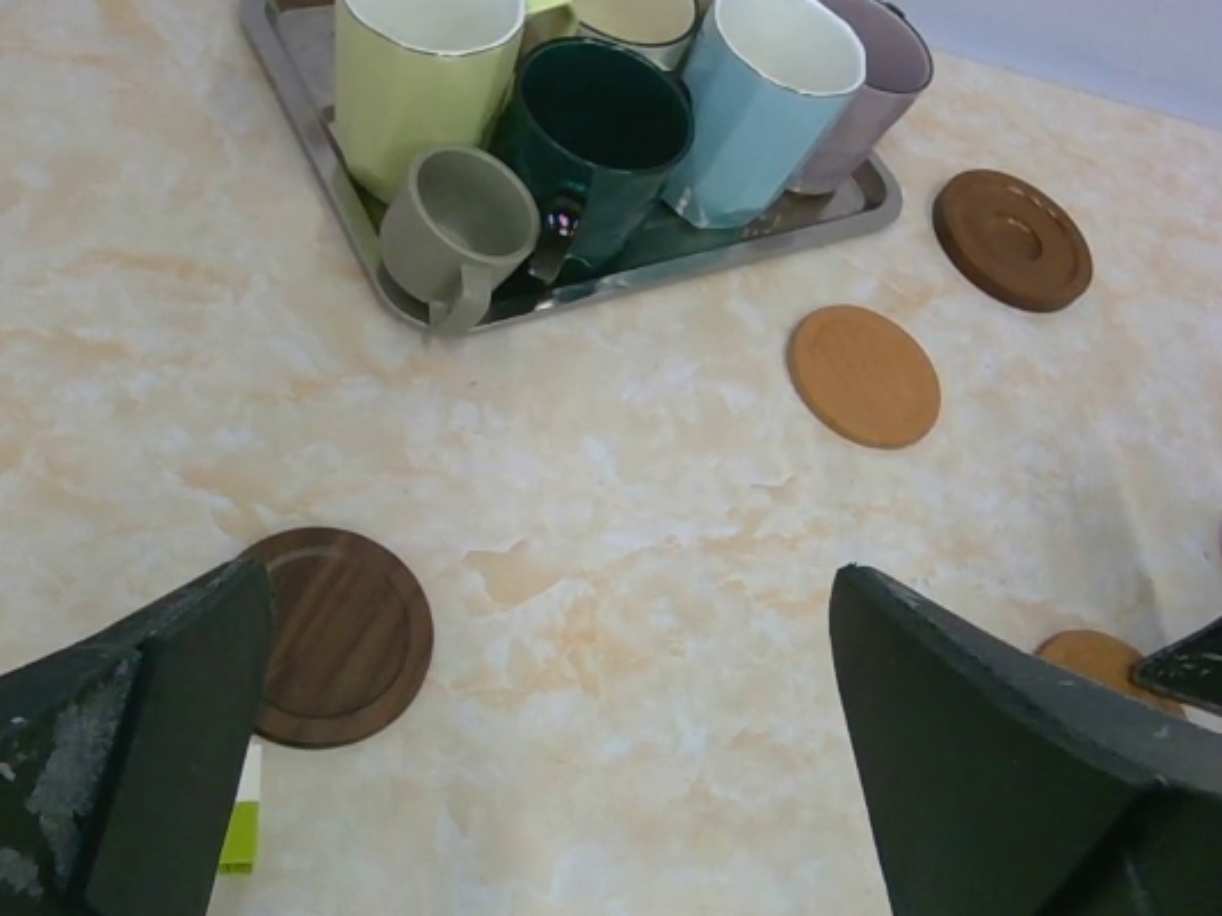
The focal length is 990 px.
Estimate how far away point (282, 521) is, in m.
0.411
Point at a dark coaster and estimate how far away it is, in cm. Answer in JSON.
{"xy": [341, 633], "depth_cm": 39.0}
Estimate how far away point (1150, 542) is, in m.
0.542
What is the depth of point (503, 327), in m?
0.490
